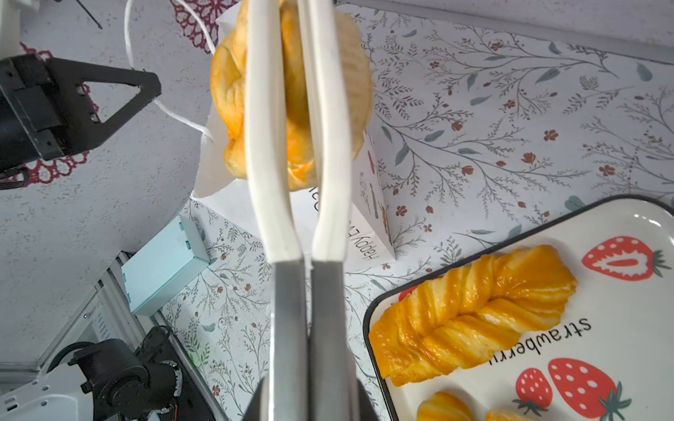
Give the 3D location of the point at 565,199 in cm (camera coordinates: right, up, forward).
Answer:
(27.8, 1.2, 41.0)

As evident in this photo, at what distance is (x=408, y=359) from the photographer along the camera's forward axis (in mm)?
357

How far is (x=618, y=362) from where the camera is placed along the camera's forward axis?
1.092 ft

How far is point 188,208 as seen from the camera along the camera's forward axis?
63.3cm

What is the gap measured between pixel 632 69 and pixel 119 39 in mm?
753

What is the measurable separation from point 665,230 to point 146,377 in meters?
0.637

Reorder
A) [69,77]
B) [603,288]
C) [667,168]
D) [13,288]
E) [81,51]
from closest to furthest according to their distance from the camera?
[69,77] < [603,288] < [667,168] < [81,51] < [13,288]

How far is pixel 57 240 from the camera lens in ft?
1.805

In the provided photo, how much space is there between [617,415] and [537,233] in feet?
0.579

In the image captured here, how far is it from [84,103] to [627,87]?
2.010ft

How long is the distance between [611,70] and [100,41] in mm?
752

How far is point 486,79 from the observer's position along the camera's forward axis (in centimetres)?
51.4

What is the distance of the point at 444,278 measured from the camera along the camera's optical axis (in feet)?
1.253

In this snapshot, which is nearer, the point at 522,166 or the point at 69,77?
the point at 69,77

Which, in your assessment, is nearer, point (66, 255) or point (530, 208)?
point (530, 208)

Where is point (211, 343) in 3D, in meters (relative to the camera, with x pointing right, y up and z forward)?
(-0.207, -0.204, 0.495)

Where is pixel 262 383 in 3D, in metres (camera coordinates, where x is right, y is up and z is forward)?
(-0.020, -0.044, 0.083)

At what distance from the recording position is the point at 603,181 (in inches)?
15.91

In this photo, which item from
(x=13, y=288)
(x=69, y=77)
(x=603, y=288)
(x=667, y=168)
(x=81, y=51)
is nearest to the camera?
(x=69, y=77)

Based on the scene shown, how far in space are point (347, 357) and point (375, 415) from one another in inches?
0.86

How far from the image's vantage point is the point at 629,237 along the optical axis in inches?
14.55

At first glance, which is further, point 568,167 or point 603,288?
point 568,167

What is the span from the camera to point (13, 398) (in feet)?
1.003
